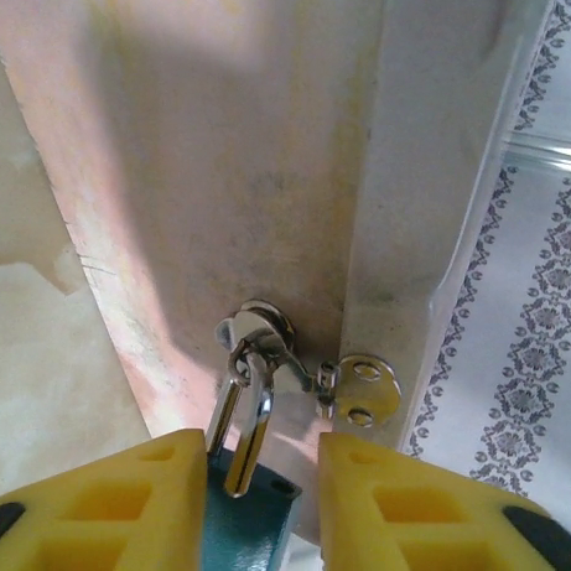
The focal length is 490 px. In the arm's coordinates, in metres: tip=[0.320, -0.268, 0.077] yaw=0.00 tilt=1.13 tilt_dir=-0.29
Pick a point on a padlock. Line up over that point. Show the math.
Padlock: at (242, 522)
Where the gripper would land: (246, 448)
Error right in the image ≈ -0.009 m
Error up in the image ≈ -0.010 m
Image right, in the arm's axes = (cos(yaw), sin(yaw)) = (cos(0.00), sin(0.00)) = (1.000, 0.000)
Image up, in the arm's axes = (-sin(yaw), cos(yaw)) = (0.000, 1.000)
Move = error right × image right + error up × image up = -0.009 × (1.000, 0.000) + (-0.010) × (0.000, 1.000) = (-0.009, -0.010) m
Goal = tip + move = (0.320, -0.268) + (-0.009, -0.010) = (0.311, -0.278) m
Length of the move = √((-0.009)² + (-0.010)²) = 0.013 m
Lined up already (within 0.02 m)? 0.013 < 0.02, so yes
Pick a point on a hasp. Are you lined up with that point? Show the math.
Hasp: at (366, 389)
Where the gripper would land: (246, 448)
Error right in the image ≈ 0.013 m
Error up in the image ≈ 0.014 m
Image right, in the arm's axes = (cos(yaw), sin(yaw)) = (cos(0.00), sin(0.00)) = (1.000, 0.000)
Image up, in the arm's axes = (-sin(yaw), cos(yaw)) = (0.000, 1.000)
Move = error right × image right + error up × image up = 0.013 × (1.000, 0.000) + 0.014 × (0.000, 1.000) = (0.013, 0.014) m
Goal = tip + move = (0.320, -0.268) + (0.013, 0.014) = (0.333, -0.254) m
Length of the move = √(0.013² + 0.014²) = 0.019 m
Lined up (within 0.02 m)? 0.019 < 0.02, so yes
